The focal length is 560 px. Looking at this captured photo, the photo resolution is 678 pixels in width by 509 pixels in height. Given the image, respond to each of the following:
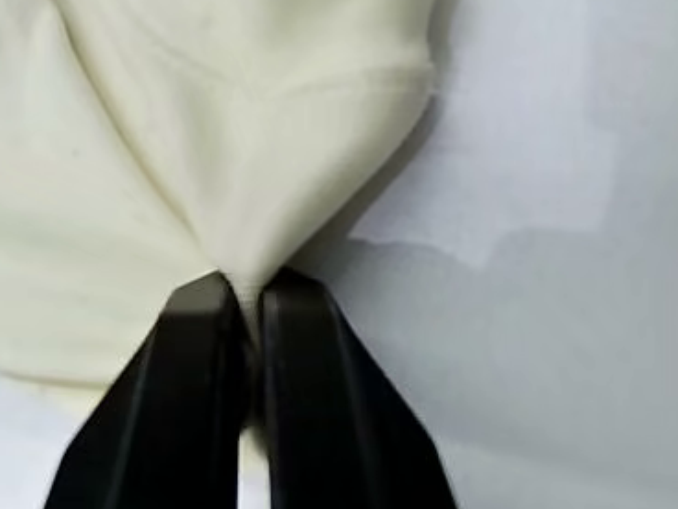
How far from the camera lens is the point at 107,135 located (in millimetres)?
107

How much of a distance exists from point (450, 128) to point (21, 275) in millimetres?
97

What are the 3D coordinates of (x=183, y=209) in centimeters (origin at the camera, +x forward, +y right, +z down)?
(9.9, -2.8, -0.8)

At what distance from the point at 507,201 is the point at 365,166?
23 millimetres

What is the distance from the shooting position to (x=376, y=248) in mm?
96

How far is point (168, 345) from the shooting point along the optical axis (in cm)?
6.8

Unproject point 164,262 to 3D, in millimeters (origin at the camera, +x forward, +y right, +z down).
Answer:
(102, -33, 2)

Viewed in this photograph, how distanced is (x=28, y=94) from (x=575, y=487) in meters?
0.126

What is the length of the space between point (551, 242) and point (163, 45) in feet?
0.252

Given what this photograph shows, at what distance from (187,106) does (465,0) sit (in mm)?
50

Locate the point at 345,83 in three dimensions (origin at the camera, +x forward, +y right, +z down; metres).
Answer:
(0.085, 0.001, -0.025)

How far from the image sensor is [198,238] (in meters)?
0.097

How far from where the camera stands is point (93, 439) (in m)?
0.061

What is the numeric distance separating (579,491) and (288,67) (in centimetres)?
7.9

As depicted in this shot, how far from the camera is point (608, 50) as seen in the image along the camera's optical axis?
8.7 centimetres

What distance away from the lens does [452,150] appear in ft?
0.305

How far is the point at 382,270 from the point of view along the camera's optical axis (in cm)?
9.5

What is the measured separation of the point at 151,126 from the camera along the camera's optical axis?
102 millimetres
